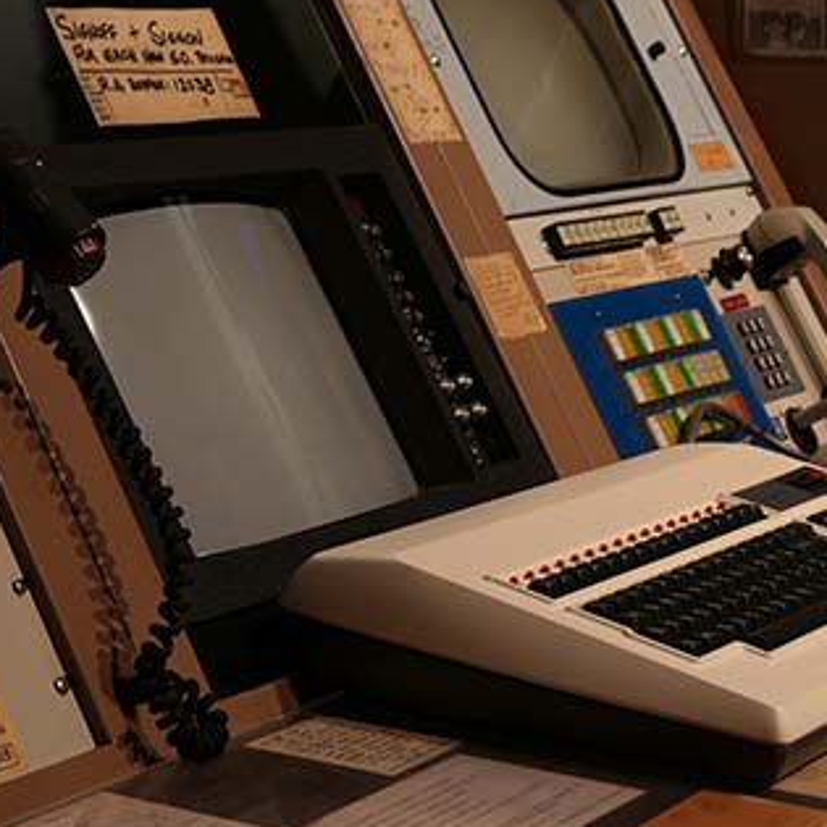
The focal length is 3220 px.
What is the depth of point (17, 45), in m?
2.769
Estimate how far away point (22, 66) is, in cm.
276.2
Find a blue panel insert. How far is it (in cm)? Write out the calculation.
Pixel: (613, 371)
Edges: (555, 318), (770, 418)
Span in pixels = √((770 - 555)² + (418 - 318)²) = 237 px
Physical span ≈ 23.7 cm
Depth = focal length · physical span / span in pixels = 3220 · 23.7 / 237 = 322.0 cm
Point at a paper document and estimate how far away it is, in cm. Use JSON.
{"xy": [473, 815], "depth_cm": 236.5}
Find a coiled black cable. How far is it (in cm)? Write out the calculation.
Pixel: (140, 466)
Edges: (24, 266), (203, 760)
Span in pixels = √((203 - 24)² + (760 - 266)²) = 525 px
Physical span ≈ 40.7 cm
Depth = focal length · physical span / span in pixels = 3220 · 40.7 / 525 = 249.6 cm
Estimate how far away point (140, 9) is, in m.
2.910
